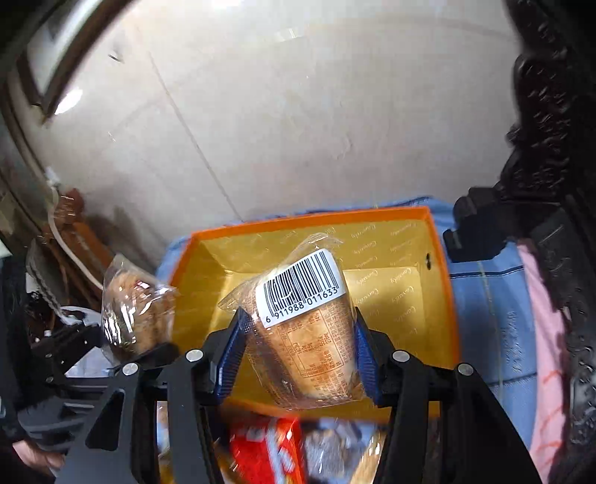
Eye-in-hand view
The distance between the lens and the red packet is 17 cm.
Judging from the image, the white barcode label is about 4 cm long.
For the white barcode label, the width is 2 cm.
